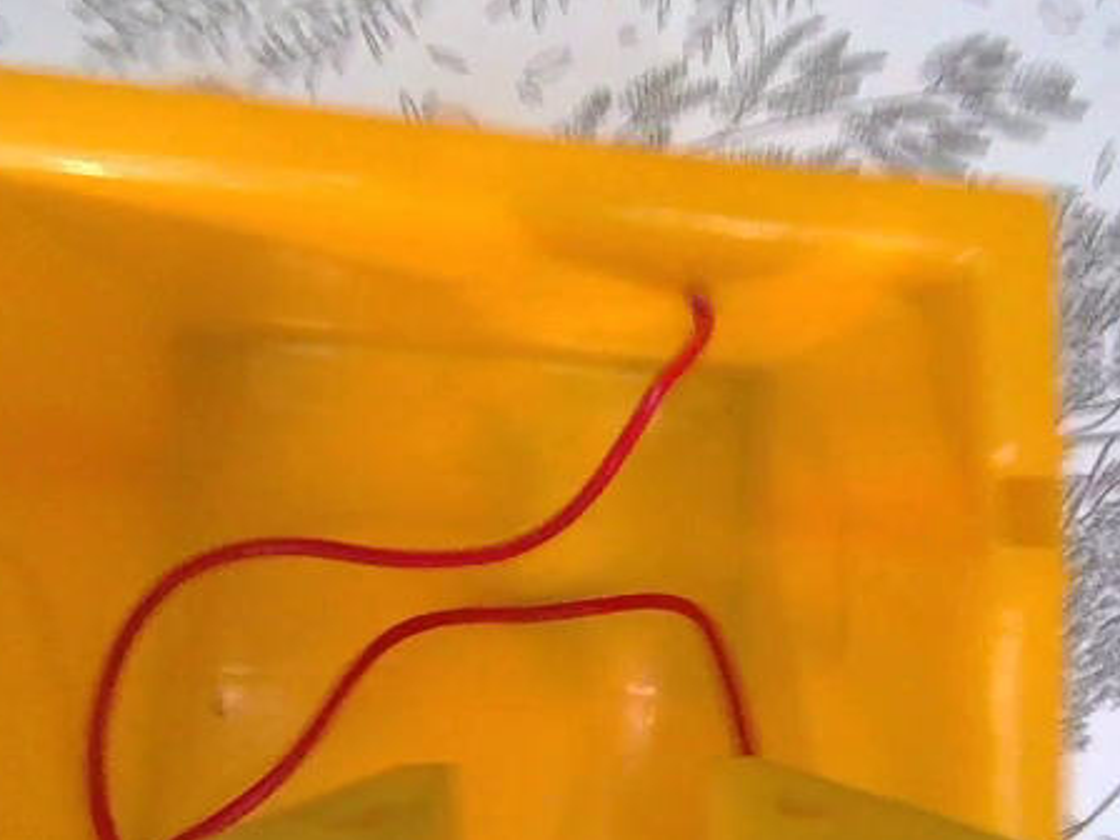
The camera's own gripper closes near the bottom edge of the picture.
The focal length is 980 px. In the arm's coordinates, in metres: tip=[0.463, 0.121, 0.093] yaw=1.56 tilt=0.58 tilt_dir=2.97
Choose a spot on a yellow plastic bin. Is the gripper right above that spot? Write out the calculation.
Yellow plastic bin: pixel (936, 336)
Spot straight below the gripper: (532, 704)
Error right in the image ≈ 0.040 m
Error up in the image ≈ 0.047 m
Image right, in the arm's axes = (cos(yaw), sin(yaw)) = (cos(1.56), sin(1.56)) = (0.011, 1.000)
Image up, in the arm's axes = (-sin(yaw), cos(yaw)) = (-1.000, 0.011)
Move = error right × image right + error up × image up = 0.040 × (0.011, 1.000) + 0.047 × (-1.000, 0.011) = (-0.047, 0.041) m
New position = tip + move = (0.463, 0.121) + (-0.047, 0.041) = (0.416, 0.162) m
Length of the move = √((-0.047)² + 0.041²) = 0.062 m
Lined up (within 0.02 m)? 0.062 ≥ 0.02, so no
